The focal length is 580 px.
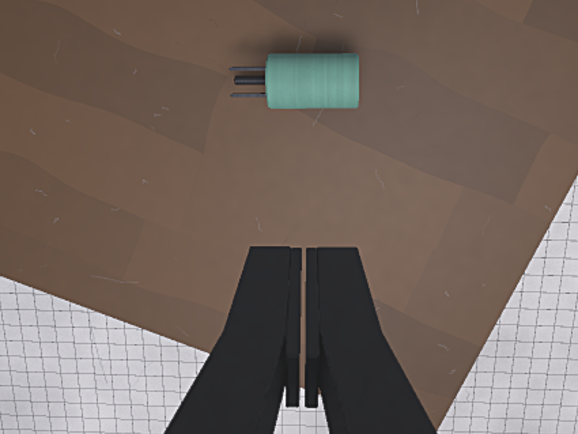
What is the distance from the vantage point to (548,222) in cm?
31.6

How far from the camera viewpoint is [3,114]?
32.3 centimetres

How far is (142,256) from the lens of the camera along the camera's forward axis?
0.341 metres

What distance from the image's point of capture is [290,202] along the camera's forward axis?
324 millimetres

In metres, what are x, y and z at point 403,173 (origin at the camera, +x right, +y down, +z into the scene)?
(0.063, -0.024, 0.314)

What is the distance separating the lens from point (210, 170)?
1.058 feet

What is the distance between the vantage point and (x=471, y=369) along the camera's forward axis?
34.7 centimetres

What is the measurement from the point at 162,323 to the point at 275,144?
0.426ft

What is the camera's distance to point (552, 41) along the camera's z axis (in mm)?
288

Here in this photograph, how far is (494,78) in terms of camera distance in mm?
295

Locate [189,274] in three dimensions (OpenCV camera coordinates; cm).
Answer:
(-5.8, 3.3, 34.2)
